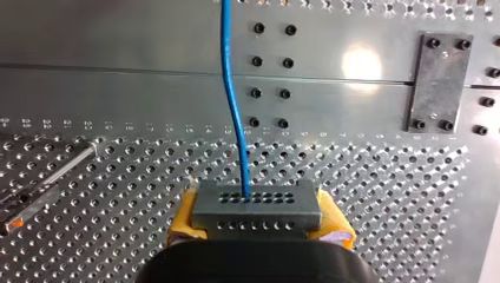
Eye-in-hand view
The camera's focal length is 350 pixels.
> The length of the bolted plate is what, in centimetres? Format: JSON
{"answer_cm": 9.9}
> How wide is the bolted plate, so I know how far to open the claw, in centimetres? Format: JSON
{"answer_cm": 5.1}
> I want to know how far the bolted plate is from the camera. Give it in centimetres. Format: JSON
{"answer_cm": 35.8}
